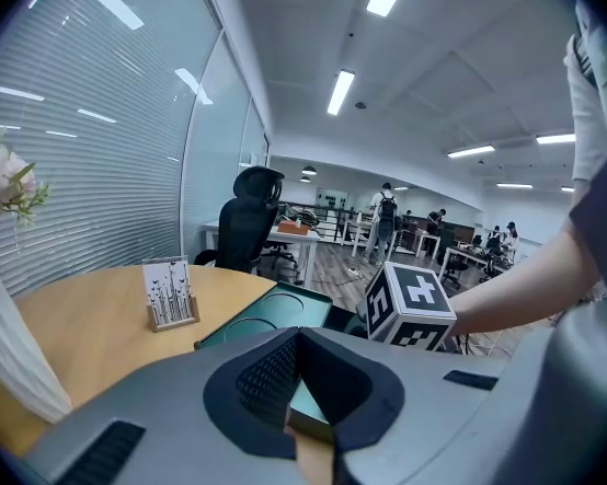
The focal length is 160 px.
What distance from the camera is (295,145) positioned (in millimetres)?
3643

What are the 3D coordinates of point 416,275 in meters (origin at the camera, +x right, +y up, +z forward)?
(0.118, -0.034, 0.152)

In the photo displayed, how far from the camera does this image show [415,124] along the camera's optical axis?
291.2 centimetres

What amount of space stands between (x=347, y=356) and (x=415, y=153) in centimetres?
506.7

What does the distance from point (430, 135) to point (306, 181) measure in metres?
3.533

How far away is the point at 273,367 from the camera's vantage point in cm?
7.3

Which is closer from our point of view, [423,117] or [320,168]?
[423,117]

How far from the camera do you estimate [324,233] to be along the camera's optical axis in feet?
15.317

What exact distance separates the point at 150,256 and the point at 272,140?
150.72 inches

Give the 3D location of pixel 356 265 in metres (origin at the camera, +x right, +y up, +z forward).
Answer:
(1.064, -0.463, 3.208)

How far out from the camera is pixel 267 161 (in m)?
3.723

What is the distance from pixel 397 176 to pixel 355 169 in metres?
1.143

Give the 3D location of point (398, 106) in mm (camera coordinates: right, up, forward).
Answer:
(1965, 2815, 2566)

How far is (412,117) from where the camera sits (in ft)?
8.990

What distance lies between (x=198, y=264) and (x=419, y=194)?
565.8 centimetres

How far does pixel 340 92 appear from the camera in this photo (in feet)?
6.648

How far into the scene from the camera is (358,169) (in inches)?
150.06

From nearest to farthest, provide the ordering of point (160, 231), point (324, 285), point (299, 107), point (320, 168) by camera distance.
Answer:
point (160, 231) < point (324, 285) < point (299, 107) < point (320, 168)

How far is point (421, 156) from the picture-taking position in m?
3.504

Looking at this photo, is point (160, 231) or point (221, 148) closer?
point (160, 231)

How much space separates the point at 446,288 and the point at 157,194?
13.429ft

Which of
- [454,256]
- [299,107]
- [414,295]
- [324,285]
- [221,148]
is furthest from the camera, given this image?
[299,107]
